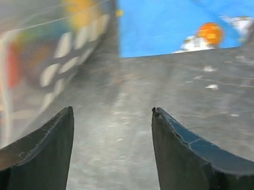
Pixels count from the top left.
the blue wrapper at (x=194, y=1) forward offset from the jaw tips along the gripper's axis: 229 mm.
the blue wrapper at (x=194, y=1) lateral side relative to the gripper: Right.
